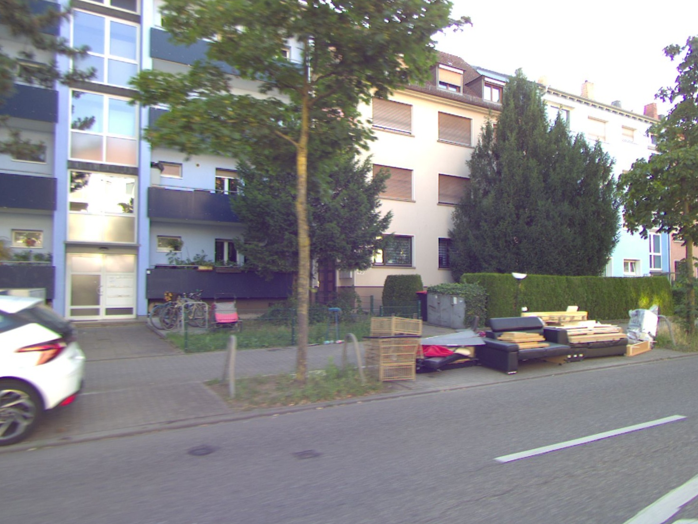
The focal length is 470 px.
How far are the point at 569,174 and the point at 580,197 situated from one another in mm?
1117

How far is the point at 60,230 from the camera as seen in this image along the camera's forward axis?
15255 mm

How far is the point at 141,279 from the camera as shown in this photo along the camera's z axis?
16360mm

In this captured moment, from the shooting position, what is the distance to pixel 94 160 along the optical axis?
16709mm

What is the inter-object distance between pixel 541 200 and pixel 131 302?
16.3 m

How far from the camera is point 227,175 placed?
19292 mm

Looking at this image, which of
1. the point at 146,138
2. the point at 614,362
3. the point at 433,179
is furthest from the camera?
the point at 433,179

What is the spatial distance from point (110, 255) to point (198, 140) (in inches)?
505

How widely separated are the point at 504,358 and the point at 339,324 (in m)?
6.58

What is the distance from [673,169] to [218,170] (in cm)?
1529

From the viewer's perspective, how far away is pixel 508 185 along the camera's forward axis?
63.4 ft

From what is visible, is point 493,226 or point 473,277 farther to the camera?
point 493,226

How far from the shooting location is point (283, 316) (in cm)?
1521

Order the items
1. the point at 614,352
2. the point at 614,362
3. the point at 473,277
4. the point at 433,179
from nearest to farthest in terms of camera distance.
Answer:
the point at 614,362
the point at 614,352
the point at 473,277
the point at 433,179

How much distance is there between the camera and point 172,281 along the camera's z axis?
16.8 metres

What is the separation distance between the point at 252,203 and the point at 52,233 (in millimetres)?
7054

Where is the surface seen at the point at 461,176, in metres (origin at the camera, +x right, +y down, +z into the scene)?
(5.73, -4.17, 23.87)

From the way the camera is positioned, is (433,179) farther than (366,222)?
Yes

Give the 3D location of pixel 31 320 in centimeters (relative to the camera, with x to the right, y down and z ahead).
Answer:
(-335, 59, 494)

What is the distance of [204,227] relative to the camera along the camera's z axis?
1847 centimetres

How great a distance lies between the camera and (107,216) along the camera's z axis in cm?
1688

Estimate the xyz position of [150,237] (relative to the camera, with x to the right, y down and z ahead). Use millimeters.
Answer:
(-7389, -881, 17506)

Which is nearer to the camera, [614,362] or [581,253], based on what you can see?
[614,362]
